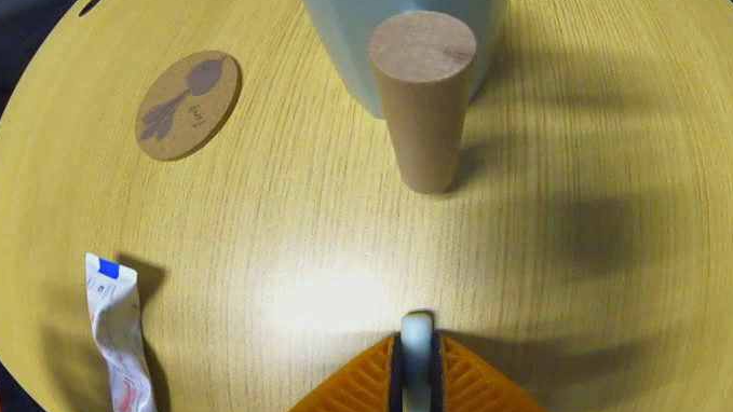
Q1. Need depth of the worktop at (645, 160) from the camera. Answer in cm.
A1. Approx. 13.3cm.

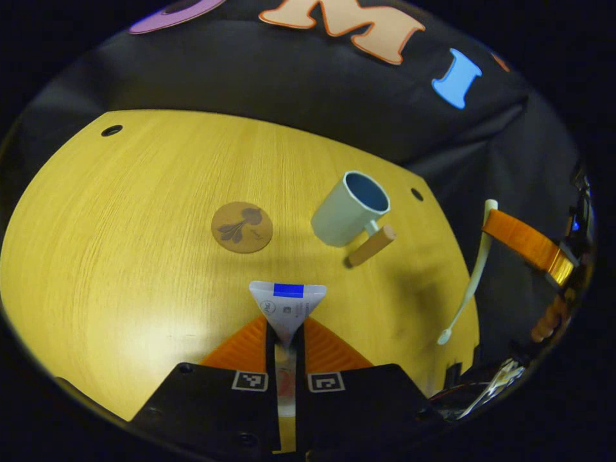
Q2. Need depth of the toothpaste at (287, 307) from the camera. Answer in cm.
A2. Approx. 11.1cm.

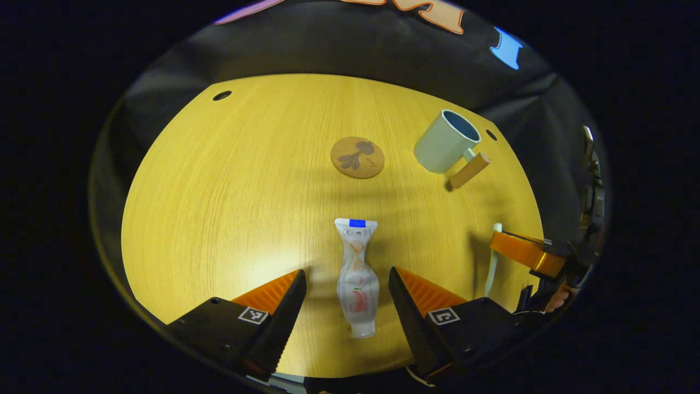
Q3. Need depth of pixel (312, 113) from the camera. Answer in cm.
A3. Approx. 29.3cm.

